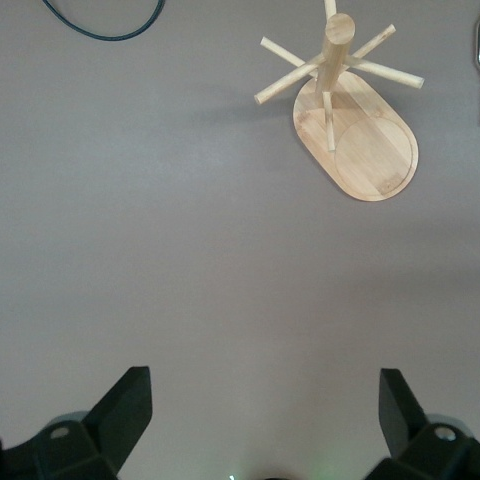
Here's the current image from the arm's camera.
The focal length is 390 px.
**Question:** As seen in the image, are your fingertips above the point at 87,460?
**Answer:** Yes.

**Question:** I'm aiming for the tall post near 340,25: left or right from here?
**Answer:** I'd say right.

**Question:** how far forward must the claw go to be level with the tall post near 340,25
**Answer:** Around 6.5in forward.

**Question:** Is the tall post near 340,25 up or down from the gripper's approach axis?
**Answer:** Move the gripper up.

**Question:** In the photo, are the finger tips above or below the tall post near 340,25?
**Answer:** In the photo, the finger tips are below the tall post near 340,25.

